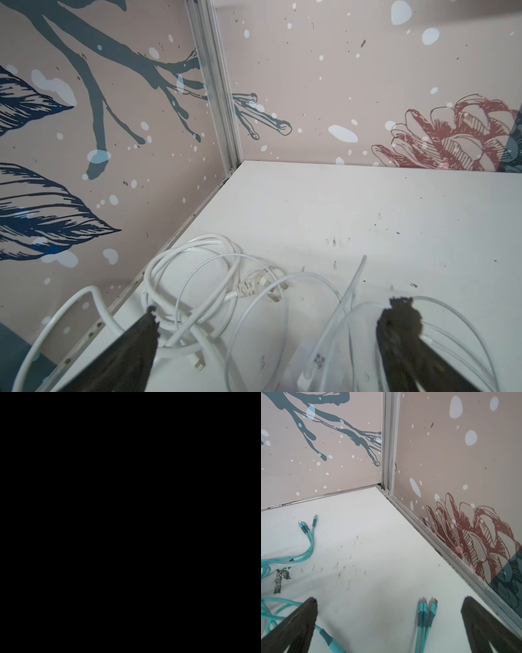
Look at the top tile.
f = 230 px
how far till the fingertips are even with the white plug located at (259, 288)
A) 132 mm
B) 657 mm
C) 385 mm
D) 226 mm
A
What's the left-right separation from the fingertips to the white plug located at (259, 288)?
Left 3 mm
